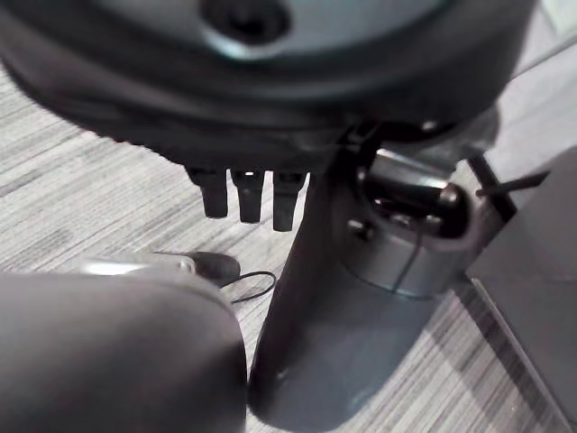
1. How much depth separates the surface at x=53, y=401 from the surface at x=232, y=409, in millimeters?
21
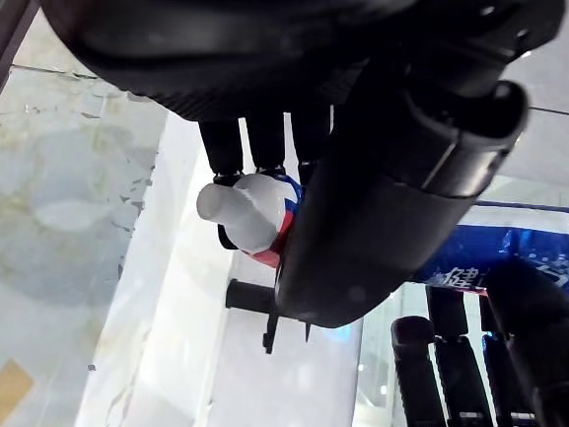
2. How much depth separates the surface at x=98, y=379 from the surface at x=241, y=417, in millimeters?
399
